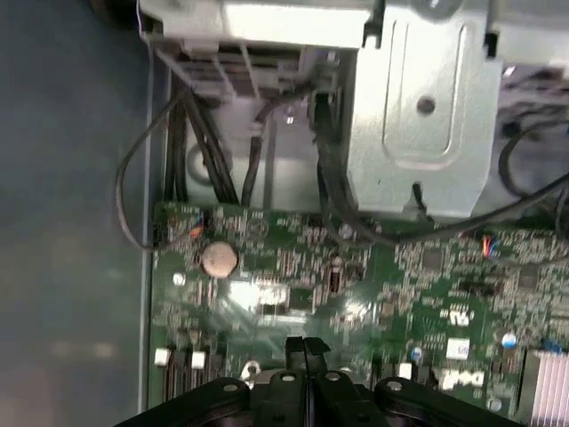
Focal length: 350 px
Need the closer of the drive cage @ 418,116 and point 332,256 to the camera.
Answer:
drive cage @ 418,116
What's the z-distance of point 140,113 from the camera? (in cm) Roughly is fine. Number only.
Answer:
18
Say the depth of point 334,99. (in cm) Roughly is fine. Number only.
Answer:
13
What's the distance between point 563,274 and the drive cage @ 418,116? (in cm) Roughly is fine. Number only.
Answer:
16
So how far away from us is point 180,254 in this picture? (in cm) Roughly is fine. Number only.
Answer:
21
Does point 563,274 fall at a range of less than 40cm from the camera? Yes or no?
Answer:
yes
